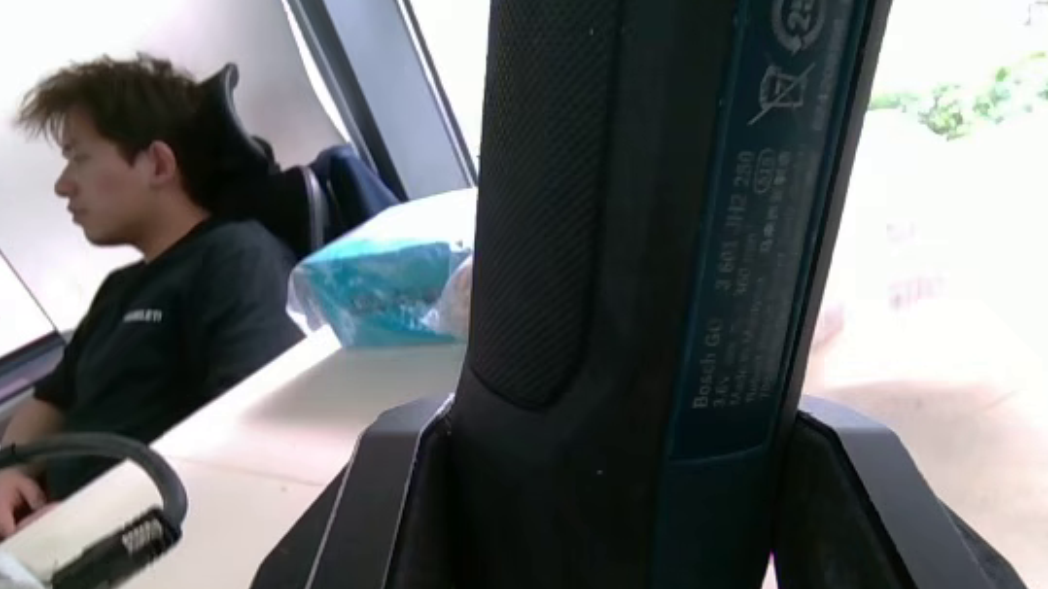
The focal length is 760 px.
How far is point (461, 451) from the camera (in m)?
0.080
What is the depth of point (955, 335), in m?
0.372
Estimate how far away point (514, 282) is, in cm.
6.8
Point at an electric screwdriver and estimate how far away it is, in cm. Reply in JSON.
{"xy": [671, 96], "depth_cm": 5.8}
